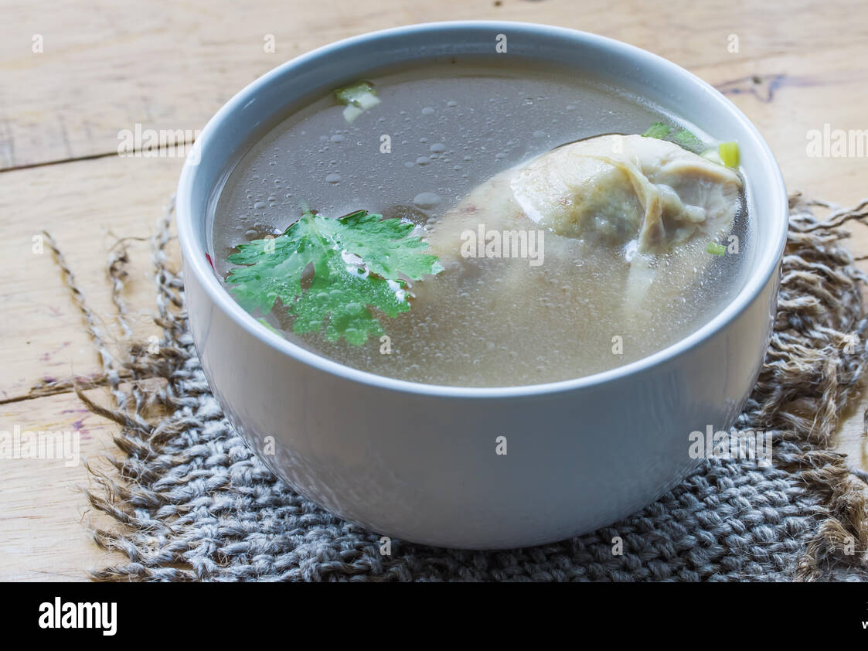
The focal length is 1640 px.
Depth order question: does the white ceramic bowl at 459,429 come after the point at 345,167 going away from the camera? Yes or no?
no
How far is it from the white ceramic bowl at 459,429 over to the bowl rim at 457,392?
1.0 cm
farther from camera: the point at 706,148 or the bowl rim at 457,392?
the point at 706,148
